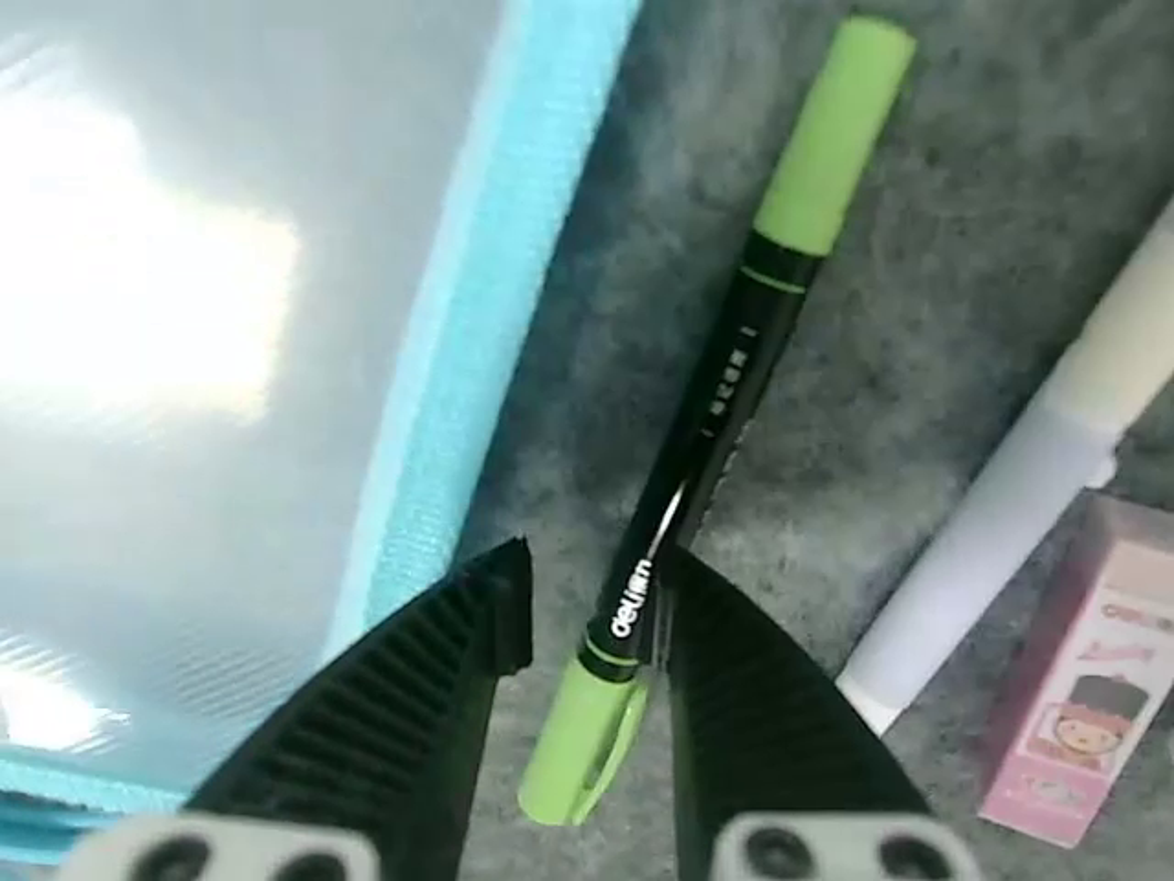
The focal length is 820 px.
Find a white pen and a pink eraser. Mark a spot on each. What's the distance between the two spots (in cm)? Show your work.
White pen: pixel (1028, 533), depth: about 12.0 cm
Pink eraser: pixel (1083, 698), depth: about 12.6 cm
Difference in the image plane: about 2.8 cm
Depth difference = 12.6 - 12.0 = 0.6 cm
Distance = sqrt(difference in the image plane^2 + depth difference^2) = sqrt(2.8^2 + 0.6^2) = 2.9 cm
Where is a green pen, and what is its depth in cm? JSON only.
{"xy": [716, 393], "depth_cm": 11.5}
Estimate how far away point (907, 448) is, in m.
0.124
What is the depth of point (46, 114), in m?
0.105
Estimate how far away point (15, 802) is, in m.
0.168
